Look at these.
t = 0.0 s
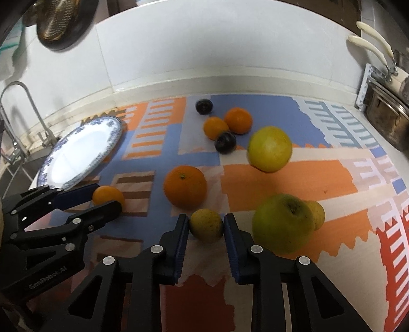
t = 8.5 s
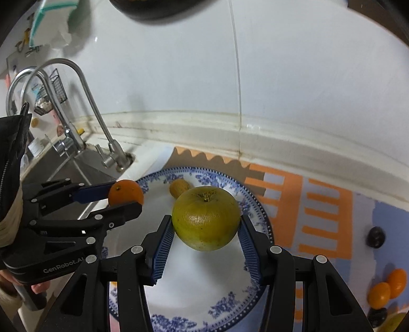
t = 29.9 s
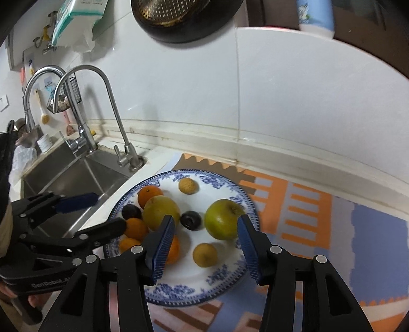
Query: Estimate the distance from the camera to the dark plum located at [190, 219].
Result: Approximately 194 millimetres.
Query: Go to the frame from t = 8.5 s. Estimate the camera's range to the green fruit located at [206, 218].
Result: Approximately 95 millimetres.
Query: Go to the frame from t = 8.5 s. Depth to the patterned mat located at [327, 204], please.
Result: Approximately 161 millimetres.
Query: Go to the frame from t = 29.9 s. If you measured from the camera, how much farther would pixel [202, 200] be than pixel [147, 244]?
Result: Approximately 161 millimetres.
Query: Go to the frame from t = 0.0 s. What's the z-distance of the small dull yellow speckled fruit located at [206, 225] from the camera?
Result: Approximately 104 millimetres.
